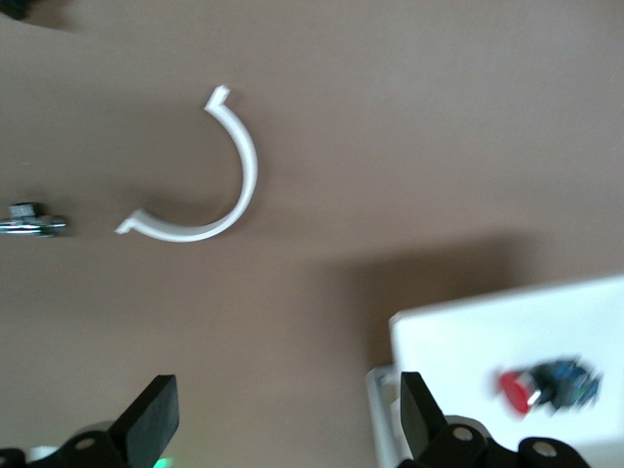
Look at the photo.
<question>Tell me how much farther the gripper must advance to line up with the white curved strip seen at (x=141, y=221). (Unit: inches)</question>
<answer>10 in.</answer>
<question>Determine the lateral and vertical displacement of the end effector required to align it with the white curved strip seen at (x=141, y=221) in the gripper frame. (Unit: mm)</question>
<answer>Left by 181 mm, then up by 58 mm.</answer>
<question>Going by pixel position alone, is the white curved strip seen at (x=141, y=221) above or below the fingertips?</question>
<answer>Above.</answer>
